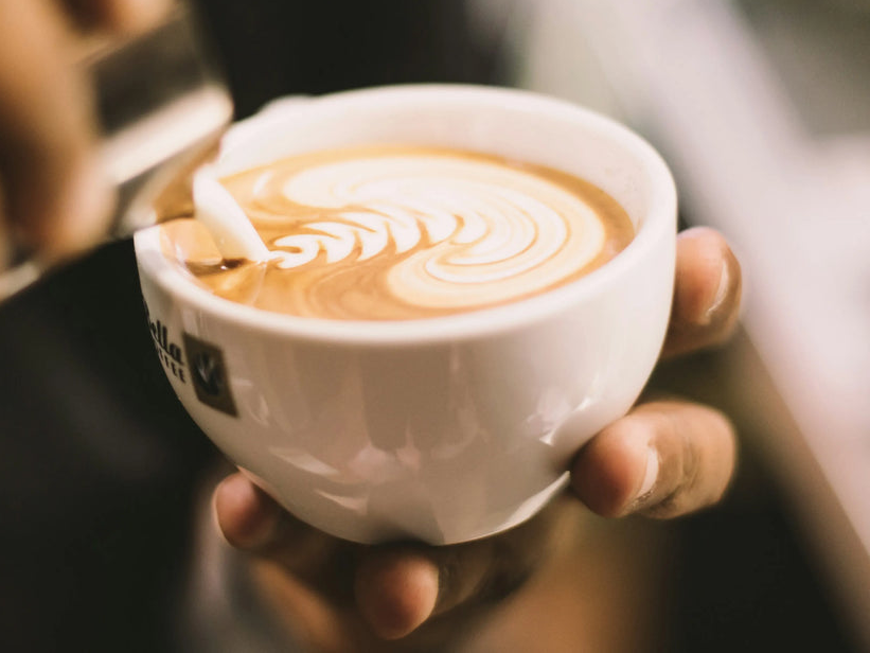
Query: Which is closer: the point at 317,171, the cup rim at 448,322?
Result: the cup rim at 448,322
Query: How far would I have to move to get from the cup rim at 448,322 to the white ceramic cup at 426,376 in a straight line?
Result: 10mm
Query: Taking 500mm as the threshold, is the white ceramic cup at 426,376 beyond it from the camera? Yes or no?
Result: no
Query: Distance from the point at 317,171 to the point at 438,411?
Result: 106mm
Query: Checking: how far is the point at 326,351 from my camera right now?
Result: 215mm
